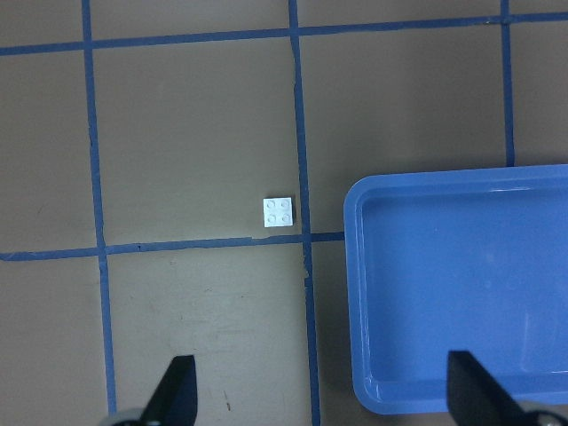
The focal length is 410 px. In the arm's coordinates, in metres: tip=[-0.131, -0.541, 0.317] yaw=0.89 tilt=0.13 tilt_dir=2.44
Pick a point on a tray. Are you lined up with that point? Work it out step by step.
Tray: pixel (458, 253)
Going straight down, the gripper lands at: (298, 269)
Gap right in the image ≈ 0.186 m
Gap up in the image ≈ 0.015 m
Image right, in the arm's axes = (cos(yaw), sin(yaw)) = (cos(0.89), sin(0.89)) = (0.629, 0.777)
Image up, in the arm's axes = (-sin(yaw), cos(yaw)) = (-0.777, 0.629)
Move = gap right * image right + gap up * image up = 0.186 * (0.629, 0.777) + 0.015 * (-0.777, 0.629) = (0.105, 0.154) m
Target = tip + move = (-0.131, -0.541) + (0.105, 0.154) = (-0.026, -0.387) m
Length of the move = sqrt(0.105^2 + 0.154^2) = 0.186 m
Lined up (within 0.02 m)? 0.186 >= 0.02, so no
